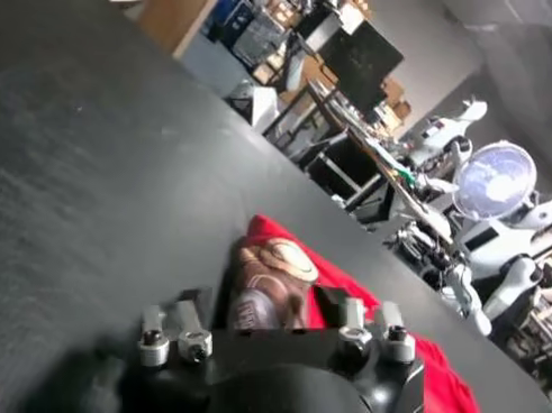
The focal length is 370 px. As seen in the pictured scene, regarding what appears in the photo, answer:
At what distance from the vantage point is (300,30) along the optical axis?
9.132 ft

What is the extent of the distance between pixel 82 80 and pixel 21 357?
23.5cm

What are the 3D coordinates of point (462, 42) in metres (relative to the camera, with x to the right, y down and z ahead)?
(2.930, -2.593, 6.090)

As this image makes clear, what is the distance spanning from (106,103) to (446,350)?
518 millimetres

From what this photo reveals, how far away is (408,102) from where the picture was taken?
6.498m

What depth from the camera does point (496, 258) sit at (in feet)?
6.264

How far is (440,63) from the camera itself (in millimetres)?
6254

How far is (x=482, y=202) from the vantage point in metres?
1.664

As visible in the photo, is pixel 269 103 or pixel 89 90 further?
pixel 269 103

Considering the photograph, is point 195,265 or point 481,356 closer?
point 195,265

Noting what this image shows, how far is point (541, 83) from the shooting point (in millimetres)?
5493

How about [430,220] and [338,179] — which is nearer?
[430,220]

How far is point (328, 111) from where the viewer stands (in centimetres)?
234.1

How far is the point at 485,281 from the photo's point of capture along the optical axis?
1.970m

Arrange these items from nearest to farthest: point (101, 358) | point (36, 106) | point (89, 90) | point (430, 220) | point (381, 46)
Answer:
point (101, 358), point (36, 106), point (89, 90), point (430, 220), point (381, 46)

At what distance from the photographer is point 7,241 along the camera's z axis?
14.8 centimetres

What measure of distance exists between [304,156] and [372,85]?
547 millimetres

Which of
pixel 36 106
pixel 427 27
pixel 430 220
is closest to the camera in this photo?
pixel 36 106

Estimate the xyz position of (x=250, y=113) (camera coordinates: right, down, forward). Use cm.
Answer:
(-23.2, -81.0, 325.7)

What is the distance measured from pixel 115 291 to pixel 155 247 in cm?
4.7

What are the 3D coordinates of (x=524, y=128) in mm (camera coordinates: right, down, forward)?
(3630, -1142, 5709)

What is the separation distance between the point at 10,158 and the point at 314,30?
113.27 inches

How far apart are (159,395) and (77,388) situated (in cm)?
3.1
